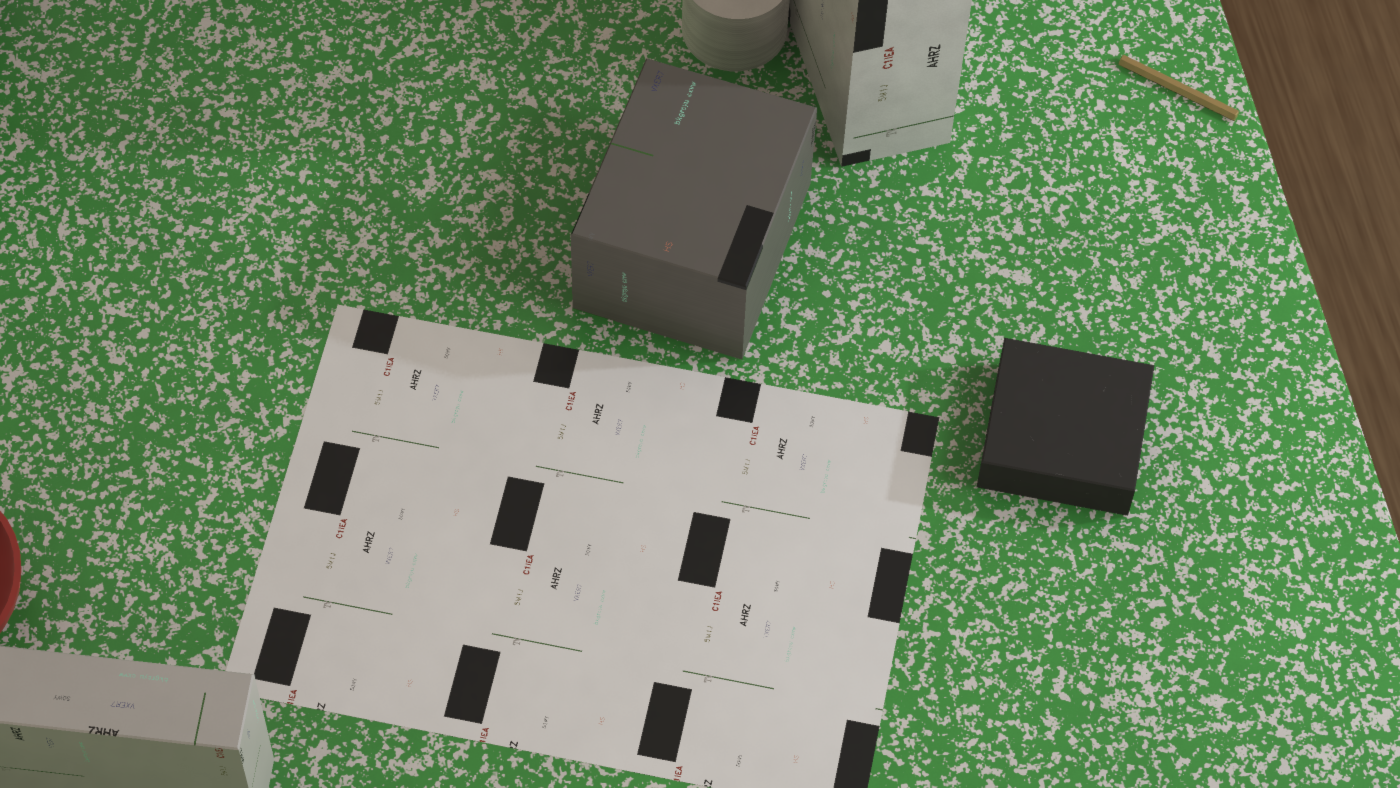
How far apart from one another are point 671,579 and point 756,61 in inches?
11.58

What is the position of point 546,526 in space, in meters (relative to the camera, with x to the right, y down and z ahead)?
(-0.072, 0.062, 1.528)

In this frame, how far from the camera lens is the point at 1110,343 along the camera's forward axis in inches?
62.36

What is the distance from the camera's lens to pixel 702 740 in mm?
1476

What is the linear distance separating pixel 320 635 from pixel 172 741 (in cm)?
14.0

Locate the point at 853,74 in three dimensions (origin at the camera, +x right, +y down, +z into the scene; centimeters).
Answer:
(7.4, -15.3, 156.3)

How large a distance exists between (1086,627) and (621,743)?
223mm

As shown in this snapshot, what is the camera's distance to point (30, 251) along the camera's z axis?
1598 millimetres

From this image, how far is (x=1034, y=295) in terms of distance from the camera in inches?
62.87

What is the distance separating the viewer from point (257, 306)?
158.5 cm

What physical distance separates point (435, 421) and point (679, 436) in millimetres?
117

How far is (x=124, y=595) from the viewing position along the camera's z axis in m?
1.51

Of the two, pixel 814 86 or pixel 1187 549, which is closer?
pixel 1187 549

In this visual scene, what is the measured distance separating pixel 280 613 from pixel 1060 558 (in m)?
0.36

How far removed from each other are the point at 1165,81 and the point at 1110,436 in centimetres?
22.3

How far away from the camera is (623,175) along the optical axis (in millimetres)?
1546

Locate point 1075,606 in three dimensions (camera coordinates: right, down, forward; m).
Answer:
(0.174, 0.099, 1.513)

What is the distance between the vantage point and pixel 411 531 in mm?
1525

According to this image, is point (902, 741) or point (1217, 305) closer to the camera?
point (902, 741)

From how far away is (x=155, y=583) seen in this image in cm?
151.0
